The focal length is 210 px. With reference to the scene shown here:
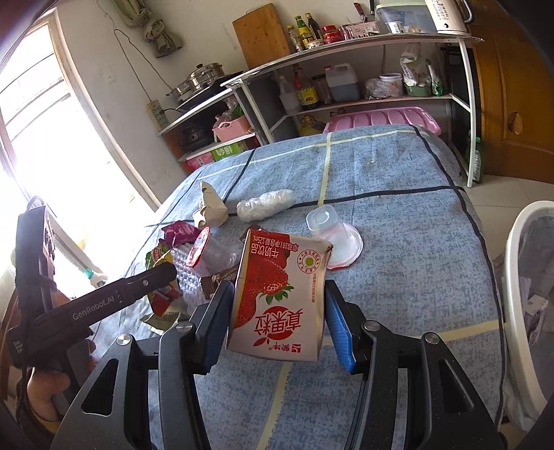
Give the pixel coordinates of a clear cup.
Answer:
(331, 235)

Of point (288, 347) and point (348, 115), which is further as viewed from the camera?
point (348, 115)

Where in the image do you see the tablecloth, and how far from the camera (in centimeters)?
(397, 276), 14.0 centimeters

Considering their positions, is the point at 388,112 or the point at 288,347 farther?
the point at 388,112

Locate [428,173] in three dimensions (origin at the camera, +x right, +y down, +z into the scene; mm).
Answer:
(180, -69, 196)

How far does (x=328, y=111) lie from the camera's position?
1.07m

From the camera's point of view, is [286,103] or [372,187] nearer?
[372,187]

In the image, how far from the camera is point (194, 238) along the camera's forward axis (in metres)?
0.27

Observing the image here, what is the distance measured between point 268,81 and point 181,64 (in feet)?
2.59

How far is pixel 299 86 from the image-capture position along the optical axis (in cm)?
95.5

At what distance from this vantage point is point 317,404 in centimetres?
10.1

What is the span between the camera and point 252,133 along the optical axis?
0.98m

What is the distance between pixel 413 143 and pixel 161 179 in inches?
55.43

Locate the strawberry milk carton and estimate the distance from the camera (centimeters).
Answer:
(280, 293), 10.7 centimeters

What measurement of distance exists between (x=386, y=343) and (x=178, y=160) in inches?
61.09

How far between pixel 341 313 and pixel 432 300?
3.42 inches

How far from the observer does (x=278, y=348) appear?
9.6 centimetres

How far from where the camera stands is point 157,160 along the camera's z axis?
119.5 centimetres

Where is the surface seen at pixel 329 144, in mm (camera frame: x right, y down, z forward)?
(92, -150, 333)

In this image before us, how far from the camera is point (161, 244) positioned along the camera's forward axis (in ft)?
0.82
